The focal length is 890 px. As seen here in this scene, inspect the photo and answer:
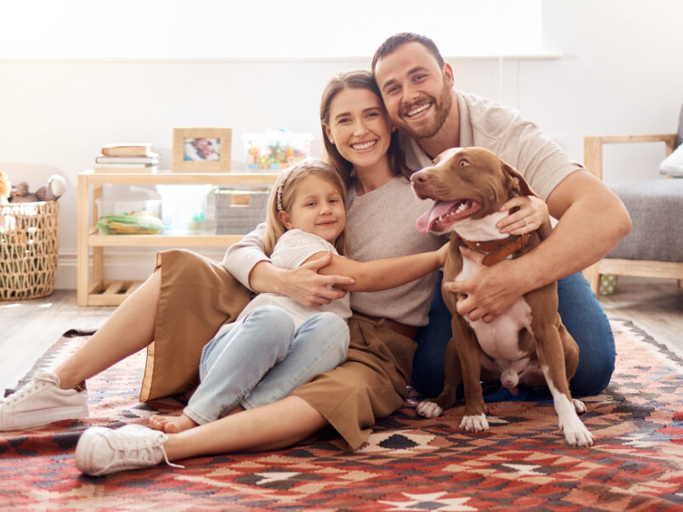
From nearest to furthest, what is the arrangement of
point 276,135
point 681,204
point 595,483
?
point 595,483 < point 681,204 < point 276,135

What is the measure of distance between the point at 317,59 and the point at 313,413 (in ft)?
8.39

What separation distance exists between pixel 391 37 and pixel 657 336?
140 cm

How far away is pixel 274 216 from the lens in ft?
6.67

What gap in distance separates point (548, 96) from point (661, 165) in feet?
2.05

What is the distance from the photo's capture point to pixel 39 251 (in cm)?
363

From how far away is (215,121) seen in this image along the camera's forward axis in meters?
3.98

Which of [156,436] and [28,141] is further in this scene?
[28,141]

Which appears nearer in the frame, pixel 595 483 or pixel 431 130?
pixel 595 483

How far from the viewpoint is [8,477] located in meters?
1.55

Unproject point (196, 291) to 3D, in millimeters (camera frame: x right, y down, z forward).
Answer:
(-311, 76, 1925)

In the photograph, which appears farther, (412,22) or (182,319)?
(412,22)

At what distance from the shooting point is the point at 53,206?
144 inches

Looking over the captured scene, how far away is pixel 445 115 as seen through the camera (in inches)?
79.7

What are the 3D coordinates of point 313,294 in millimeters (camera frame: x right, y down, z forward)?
(-58, 78, 1815)

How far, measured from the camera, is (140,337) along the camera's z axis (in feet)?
6.24

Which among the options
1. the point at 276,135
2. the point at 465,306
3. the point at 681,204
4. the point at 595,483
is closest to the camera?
the point at 595,483

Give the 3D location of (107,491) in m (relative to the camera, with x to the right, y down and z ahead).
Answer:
(-0.38, 0.38, 1.47)

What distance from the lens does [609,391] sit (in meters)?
2.13

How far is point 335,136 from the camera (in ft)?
6.67

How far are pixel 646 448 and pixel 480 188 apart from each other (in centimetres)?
58

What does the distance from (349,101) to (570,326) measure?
28.3 inches

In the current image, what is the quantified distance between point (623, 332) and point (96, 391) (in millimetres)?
1673
